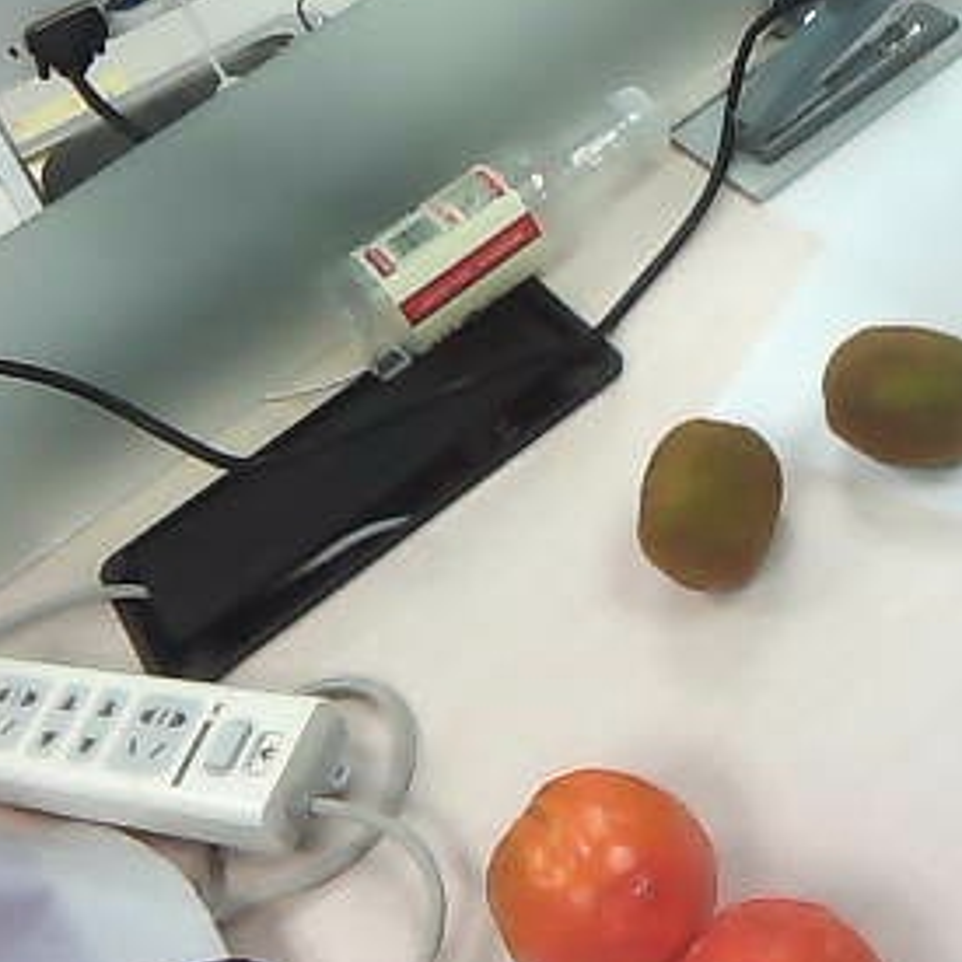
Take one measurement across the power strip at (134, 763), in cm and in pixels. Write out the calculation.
Physical span ~ 6.1 cm
Edges: (127, 823), (145, 678)
Apparent span = sqrt((145 - 127)**2 + (823 - 678)**2) = 146 px
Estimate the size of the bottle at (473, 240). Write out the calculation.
Physical span ~ 19.4 cm
Edges: (358, 321), (656, 112)
Apparent span = sqrt((656 - 358)**2 + (321 - 112)**2) = 364 px
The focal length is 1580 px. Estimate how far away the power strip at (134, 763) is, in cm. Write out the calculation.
Depth = focal length * physical span / apparent span = 1580 * 6.1 / 146 = 66.0 cm
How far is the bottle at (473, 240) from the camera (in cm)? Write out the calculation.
Depth = focal length * physical span / apparent span = 1580 * 19.4 / 364 = 84.2 cm
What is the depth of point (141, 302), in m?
0.781
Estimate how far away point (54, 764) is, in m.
0.669
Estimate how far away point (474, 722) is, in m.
0.662
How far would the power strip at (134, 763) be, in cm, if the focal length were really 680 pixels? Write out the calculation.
Depth = focal length * physical span / apparent span = 680 * 6.1 / 146 = 28.4 cm
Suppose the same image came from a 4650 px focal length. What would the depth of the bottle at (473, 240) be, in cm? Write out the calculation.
Depth = focal length * physical span / apparent span = 4650 * 19.4 / 364 = 247.8 cm
